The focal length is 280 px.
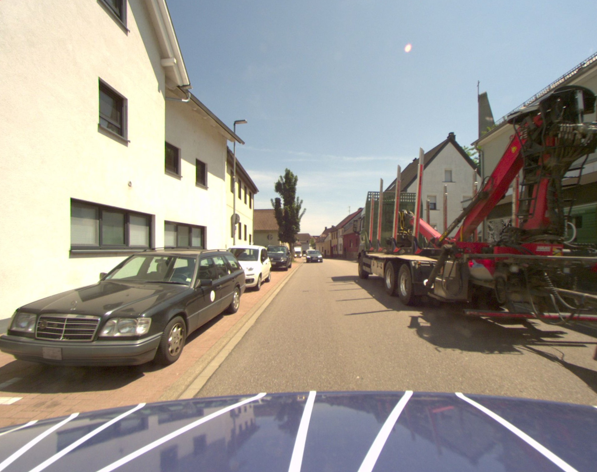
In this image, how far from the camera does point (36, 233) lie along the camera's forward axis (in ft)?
17.6

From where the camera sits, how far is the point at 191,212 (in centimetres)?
1211

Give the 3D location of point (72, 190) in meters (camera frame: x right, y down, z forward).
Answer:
(-4.62, -0.92, 6.16)

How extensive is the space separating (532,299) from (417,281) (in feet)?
7.73

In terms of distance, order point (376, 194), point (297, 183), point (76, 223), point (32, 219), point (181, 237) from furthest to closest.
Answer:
point (181, 237) > point (297, 183) > point (376, 194) > point (76, 223) > point (32, 219)

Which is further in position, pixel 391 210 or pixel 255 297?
pixel 391 210

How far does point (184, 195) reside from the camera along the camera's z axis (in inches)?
462

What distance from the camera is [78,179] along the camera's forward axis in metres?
6.31

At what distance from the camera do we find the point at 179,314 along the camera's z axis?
3.94m

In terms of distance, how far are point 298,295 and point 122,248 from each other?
5364 mm

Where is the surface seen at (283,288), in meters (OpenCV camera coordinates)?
(-0.56, 2.11, 11.29)

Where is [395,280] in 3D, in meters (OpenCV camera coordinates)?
(2.74, 1.26, 7.87)

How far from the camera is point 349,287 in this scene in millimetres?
11069

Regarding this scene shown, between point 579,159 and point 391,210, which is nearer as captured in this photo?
point 579,159

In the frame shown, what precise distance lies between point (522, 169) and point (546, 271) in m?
2.24

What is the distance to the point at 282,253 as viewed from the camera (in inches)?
735

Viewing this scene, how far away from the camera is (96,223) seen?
22.8 feet

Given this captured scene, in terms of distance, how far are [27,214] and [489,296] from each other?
7.92 meters

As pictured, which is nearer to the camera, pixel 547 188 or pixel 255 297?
pixel 547 188

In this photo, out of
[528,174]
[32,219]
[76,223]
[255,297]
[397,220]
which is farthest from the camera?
[397,220]

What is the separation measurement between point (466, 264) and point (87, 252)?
773 centimetres

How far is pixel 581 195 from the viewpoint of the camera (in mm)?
3679

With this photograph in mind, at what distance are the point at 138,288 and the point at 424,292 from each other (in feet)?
18.4
